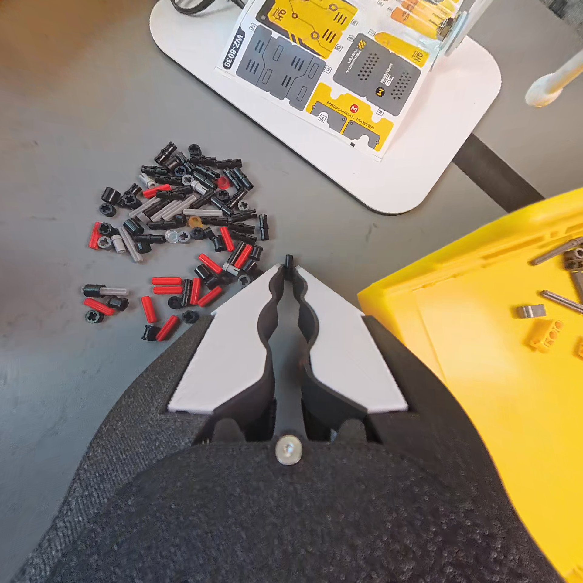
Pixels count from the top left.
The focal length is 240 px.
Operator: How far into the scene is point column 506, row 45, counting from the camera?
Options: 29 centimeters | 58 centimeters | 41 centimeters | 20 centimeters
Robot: 20 centimeters
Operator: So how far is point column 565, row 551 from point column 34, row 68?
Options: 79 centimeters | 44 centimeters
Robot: 44 centimeters
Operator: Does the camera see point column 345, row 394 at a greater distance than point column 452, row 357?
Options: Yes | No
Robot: No
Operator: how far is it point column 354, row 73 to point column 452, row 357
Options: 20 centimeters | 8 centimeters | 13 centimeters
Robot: 20 centimeters
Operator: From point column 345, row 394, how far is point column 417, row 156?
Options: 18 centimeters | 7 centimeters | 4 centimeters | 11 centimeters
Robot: 18 centimeters
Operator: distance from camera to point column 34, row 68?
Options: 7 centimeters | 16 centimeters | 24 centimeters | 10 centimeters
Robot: 16 centimeters
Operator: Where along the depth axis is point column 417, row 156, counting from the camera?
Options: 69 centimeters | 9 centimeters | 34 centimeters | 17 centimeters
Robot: 17 centimeters
